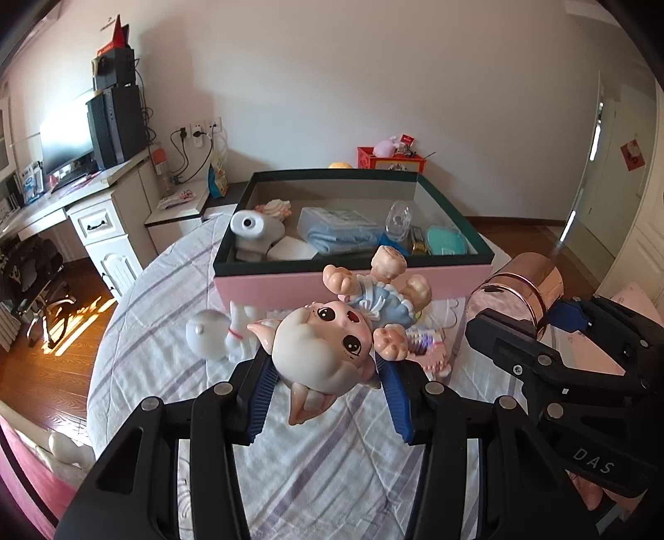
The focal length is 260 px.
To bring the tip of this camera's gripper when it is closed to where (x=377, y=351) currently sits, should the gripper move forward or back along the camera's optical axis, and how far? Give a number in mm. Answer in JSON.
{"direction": "back", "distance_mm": 38}

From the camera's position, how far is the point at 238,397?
0.073 metres

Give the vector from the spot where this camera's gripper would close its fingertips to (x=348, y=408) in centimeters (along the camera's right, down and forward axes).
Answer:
(1.7, 6.8, 4.4)

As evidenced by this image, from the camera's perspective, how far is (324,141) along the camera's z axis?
4.153 ft

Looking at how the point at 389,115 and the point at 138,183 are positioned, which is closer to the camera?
the point at 138,183

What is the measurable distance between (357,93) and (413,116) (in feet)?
1.198

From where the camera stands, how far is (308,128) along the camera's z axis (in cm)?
120.1

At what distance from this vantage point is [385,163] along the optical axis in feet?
3.909

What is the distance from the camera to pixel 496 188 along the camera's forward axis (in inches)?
64.53

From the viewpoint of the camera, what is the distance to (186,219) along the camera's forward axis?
0.996 metres

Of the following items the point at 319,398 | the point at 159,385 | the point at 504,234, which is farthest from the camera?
the point at 504,234

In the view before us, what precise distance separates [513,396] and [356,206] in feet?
1.139

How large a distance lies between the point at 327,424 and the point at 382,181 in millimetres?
373

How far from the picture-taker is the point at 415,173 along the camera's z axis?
0.401m

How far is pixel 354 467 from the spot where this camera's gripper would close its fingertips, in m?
0.101

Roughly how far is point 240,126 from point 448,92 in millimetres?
1237

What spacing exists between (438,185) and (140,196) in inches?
69.39

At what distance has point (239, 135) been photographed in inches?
45.33

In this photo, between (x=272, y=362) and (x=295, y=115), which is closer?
(x=272, y=362)

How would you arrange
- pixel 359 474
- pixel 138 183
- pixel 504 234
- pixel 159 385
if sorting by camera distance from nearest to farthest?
1. pixel 359 474
2. pixel 159 385
3. pixel 138 183
4. pixel 504 234

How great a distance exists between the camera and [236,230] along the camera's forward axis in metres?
0.252

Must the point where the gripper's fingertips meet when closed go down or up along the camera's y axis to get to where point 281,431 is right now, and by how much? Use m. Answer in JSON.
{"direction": "down", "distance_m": 0.080}

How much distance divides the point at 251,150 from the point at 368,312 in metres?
1.367

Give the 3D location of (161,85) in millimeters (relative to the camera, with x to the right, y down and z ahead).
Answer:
(-851, -973, 840)

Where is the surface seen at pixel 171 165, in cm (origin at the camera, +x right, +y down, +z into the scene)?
(-85.1, -59.4, 112.7)

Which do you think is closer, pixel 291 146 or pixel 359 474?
pixel 359 474

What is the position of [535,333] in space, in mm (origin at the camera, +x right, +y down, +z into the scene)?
(94, 27, 83)
